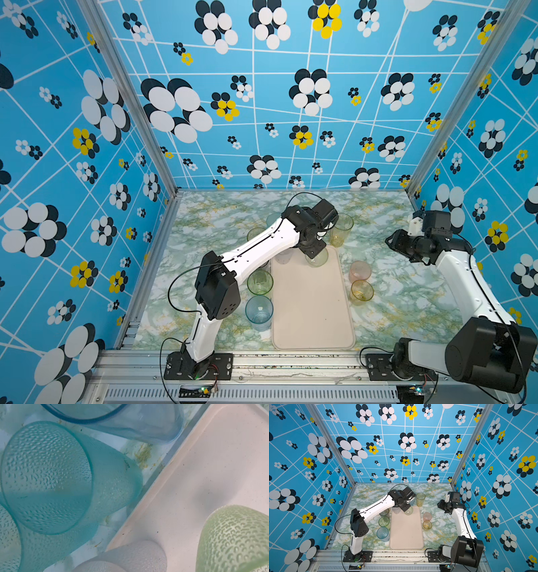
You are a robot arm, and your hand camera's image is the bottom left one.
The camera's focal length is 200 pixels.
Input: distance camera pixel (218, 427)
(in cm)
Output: 22.3 centimetres
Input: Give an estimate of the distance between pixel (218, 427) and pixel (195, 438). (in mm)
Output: 30 millimetres
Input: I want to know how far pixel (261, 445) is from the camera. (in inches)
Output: 8.0 inches
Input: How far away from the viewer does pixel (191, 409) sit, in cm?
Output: 24.0 centimetres
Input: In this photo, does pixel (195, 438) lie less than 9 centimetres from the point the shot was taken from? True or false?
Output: false
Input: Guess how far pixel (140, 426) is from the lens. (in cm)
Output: 15.5 centimetres
